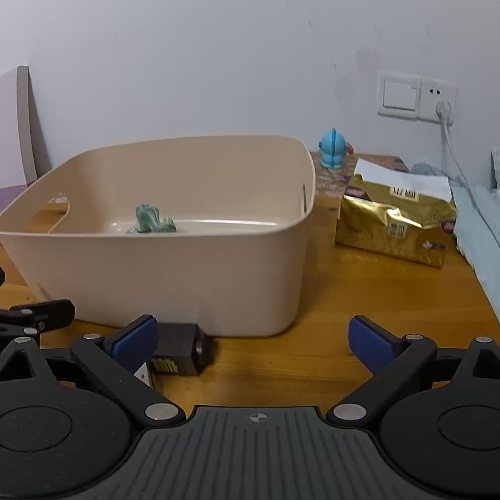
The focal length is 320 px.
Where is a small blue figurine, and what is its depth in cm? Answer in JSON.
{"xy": [332, 146], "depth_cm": 52.7}
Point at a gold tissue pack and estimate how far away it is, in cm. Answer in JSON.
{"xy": [389, 219], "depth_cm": 31.7}
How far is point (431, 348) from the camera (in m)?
0.08
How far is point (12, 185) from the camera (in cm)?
61.3
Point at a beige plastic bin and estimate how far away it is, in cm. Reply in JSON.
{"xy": [238, 196], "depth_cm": 39.3}
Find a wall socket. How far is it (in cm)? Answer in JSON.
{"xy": [434, 90], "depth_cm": 51.6}
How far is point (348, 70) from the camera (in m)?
0.53
